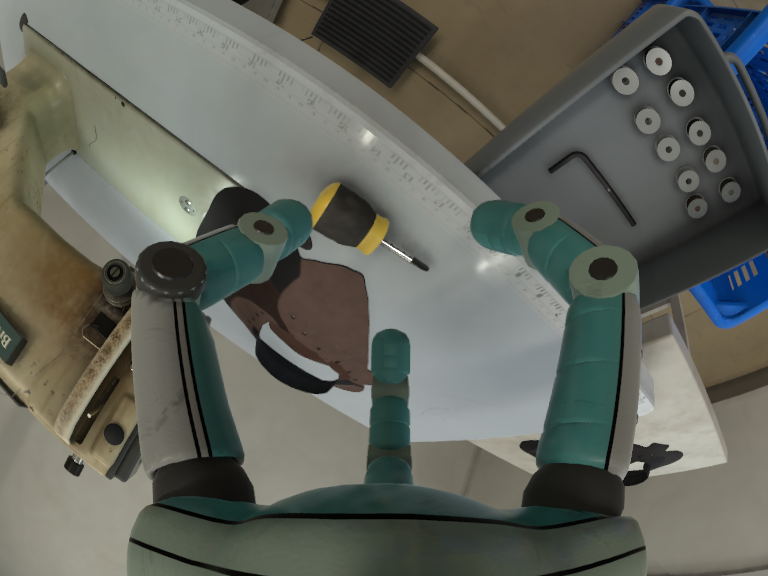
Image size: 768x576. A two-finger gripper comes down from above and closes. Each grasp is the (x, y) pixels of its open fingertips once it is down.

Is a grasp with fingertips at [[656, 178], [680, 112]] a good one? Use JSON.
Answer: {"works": true}

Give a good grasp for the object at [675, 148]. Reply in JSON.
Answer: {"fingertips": [[660, 168], [674, 121]]}

